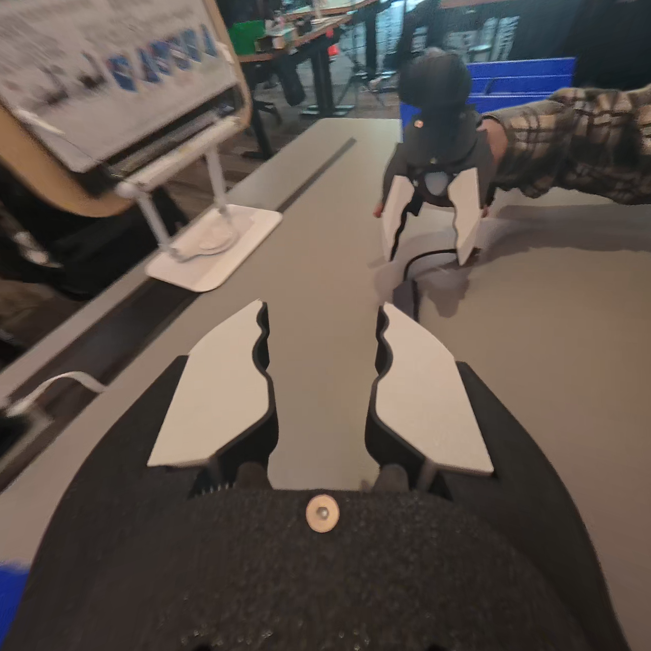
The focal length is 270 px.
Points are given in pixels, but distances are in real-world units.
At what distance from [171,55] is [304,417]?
17.91 inches

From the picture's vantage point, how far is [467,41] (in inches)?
129.87

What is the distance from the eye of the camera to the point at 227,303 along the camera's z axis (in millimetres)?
405

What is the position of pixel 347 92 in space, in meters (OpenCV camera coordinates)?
(0.261, -2.824, 3.308)

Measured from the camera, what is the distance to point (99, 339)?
39.9 centimetres

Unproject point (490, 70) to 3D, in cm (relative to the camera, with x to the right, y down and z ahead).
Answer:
(34.8, -53.7, 57.5)

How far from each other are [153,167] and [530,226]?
52.5 centimetres

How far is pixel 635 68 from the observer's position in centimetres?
123.1

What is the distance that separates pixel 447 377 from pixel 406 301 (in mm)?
257

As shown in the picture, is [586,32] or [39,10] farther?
[586,32]

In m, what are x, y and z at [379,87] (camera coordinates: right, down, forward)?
(0.651, -2.843, 3.265)

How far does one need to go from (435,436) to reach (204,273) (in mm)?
457

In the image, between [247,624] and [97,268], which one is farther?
[97,268]

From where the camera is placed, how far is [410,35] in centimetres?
326.2

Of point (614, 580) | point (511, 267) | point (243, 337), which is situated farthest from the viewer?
point (511, 267)

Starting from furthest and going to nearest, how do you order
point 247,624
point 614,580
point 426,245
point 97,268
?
1. point 97,268
2. point 426,245
3. point 614,580
4. point 247,624

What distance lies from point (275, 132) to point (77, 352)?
3289 millimetres

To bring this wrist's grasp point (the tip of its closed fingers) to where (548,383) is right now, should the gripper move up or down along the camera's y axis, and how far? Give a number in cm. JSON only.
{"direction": "down", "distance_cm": 6.8}

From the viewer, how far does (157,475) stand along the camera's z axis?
5.8 centimetres

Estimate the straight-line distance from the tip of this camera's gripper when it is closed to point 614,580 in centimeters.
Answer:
27.6

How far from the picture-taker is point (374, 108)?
9.563 ft

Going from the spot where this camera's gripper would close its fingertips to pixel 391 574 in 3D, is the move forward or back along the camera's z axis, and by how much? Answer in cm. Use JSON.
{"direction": "back", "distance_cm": 10.1}

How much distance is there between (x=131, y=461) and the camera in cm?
6.0

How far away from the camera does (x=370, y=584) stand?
42mm

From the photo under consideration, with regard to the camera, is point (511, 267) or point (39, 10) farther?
point (511, 267)

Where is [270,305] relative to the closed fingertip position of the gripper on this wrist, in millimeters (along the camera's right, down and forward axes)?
(-78, -19, 247)

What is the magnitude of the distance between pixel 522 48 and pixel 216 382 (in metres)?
2.051
